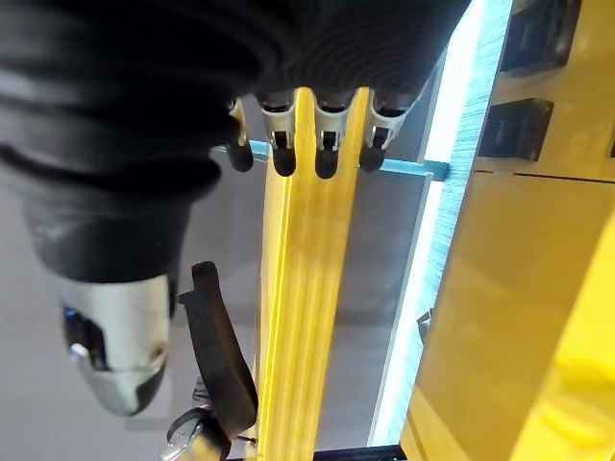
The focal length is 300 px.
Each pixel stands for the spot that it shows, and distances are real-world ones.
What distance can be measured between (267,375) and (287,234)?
142mm

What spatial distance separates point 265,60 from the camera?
63mm

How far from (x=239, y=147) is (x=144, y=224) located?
0.462 ft

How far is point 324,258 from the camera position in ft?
0.83

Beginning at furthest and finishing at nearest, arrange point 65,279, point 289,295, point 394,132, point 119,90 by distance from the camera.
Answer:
point 289,295 → point 394,132 → point 65,279 → point 119,90

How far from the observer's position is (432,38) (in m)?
0.06

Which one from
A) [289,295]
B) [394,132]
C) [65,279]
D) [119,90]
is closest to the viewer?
[119,90]

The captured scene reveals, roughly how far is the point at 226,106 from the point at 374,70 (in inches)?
1.41

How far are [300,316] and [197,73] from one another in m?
0.23

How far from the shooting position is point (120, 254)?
0.226ft

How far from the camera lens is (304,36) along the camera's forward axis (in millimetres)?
61

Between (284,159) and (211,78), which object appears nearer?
(211,78)

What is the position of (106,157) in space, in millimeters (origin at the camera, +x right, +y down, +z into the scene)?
(-34, -16, 56)

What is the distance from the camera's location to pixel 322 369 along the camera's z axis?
291 millimetres

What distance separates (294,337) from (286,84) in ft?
0.76

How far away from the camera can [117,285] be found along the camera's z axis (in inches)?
2.90

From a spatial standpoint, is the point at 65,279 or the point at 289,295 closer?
the point at 65,279

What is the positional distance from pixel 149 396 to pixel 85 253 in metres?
0.09

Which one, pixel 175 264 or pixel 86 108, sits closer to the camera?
pixel 86 108

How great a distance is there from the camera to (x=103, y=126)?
0.173 feet

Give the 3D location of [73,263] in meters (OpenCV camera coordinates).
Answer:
(-0.049, 0.004, 0.067)

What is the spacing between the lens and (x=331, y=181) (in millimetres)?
233

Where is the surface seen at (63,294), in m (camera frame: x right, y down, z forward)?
(-0.056, 0.012, 0.075)
